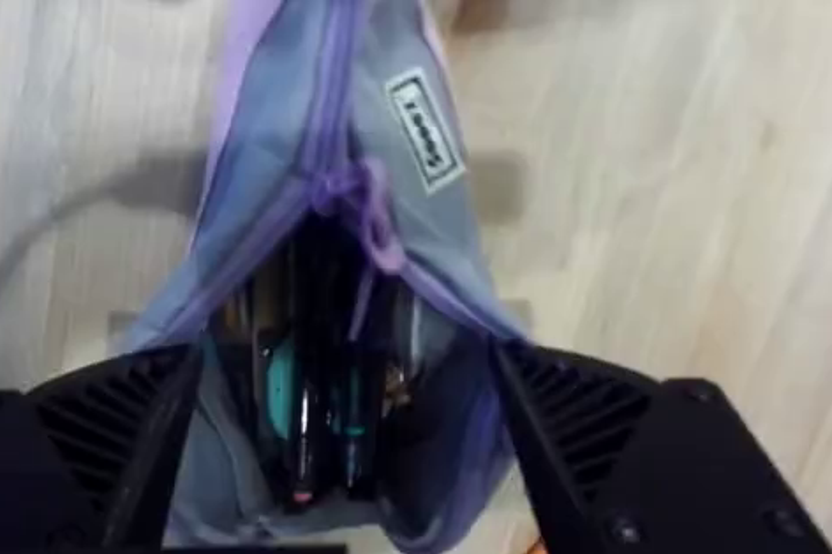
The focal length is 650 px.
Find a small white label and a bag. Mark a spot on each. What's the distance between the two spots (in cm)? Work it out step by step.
Small white label: pixel (425, 129), depth ≈ 21.2 cm
Bag: pixel (335, 149), depth ≈ 20.2 cm
Offset across the image ≈ 3.1 cm
Depth offset = 21.2 - 20.2 = 1.0 cm
Total distance = sqrt(offset across the image^2 + depth offset^2) = sqrt(3.1^2 + 1.0^2) = 3.3 cm
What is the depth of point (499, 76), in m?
0.260
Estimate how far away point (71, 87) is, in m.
0.248
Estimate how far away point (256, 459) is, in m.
0.254
